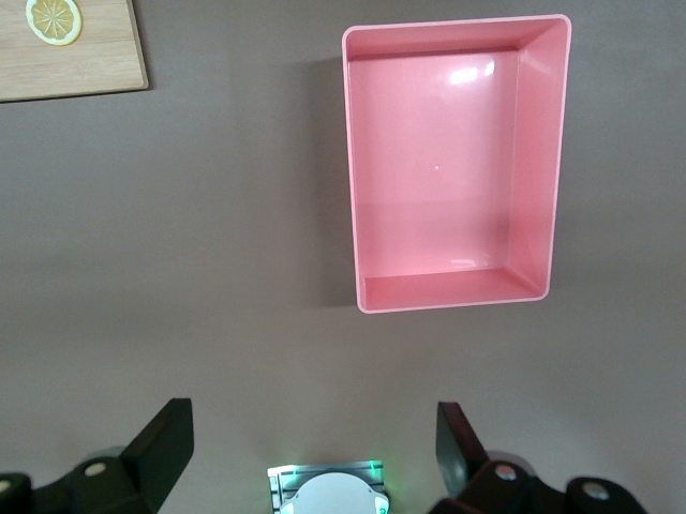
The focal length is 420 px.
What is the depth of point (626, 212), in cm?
59.7
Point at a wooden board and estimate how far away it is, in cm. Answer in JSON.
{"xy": [74, 75], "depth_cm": 50.2}
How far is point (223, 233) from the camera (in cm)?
58.1
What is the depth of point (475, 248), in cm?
60.3
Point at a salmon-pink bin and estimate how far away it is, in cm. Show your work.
Pixel: (552, 160)
Edge pixels: (455, 22), (471, 304)
Size in pixels = sqrt((471 - 455)**2 + (304 - 22)**2) = 282 px
Real size ~ 32.3 cm
Distance from the camera = focal length * real size / size in pixels = 420 * 32.3 / 282 = 48.1 cm
